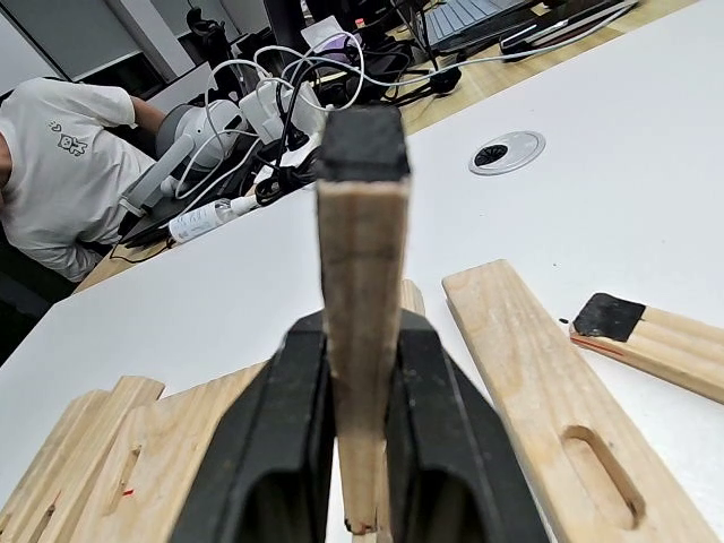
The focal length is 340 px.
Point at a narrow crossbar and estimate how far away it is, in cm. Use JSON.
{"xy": [362, 283], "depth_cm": 5.6}
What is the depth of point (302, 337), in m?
0.08
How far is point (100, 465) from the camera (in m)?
0.23
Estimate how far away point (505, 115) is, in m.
0.33
